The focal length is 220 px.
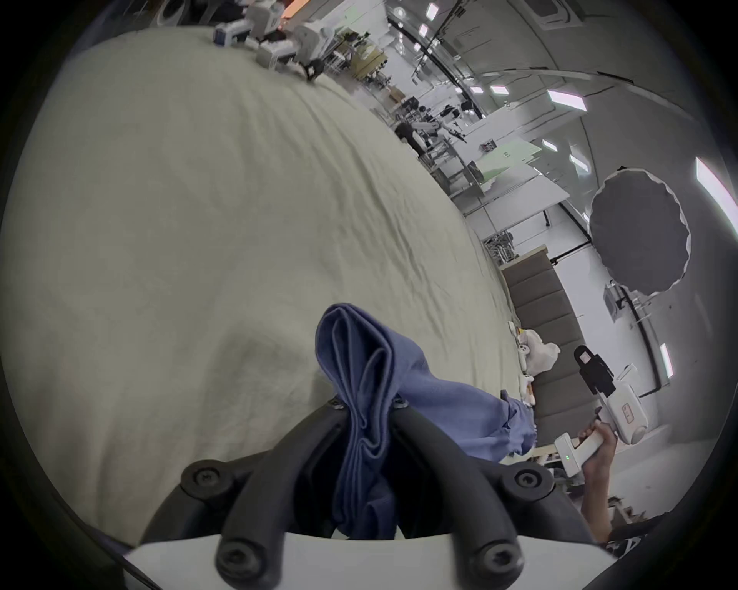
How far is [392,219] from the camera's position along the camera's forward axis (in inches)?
12.48

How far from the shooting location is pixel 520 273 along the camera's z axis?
1.201 m

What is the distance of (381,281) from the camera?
0.751 ft

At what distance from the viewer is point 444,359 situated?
268mm

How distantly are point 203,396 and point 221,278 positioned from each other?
0.068m

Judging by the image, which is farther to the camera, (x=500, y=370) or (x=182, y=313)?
(x=500, y=370)

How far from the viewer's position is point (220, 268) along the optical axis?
0.111 metres

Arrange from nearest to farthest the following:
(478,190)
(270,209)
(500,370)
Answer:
(270,209) < (500,370) < (478,190)

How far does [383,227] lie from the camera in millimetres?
284

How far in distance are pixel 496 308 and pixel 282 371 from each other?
77.6 cm

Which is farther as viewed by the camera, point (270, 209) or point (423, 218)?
point (423, 218)

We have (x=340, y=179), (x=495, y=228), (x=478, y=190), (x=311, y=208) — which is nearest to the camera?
(x=311, y=208)

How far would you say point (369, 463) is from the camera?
76 mm

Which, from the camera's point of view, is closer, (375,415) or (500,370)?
(375,415)

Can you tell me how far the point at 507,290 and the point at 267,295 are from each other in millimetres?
1320

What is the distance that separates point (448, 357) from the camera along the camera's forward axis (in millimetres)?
279

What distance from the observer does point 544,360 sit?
2.483 feet

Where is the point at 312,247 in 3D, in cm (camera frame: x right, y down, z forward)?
(-4.8, -4.0, 17.5)

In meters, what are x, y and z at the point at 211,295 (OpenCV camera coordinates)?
(-0.089, 0.000, 0.102)

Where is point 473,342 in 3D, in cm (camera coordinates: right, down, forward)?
(19.7, 8.9, 37.8)

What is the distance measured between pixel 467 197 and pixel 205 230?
14.644 feet

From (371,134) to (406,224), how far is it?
34.1 cm

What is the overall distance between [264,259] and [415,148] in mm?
4017
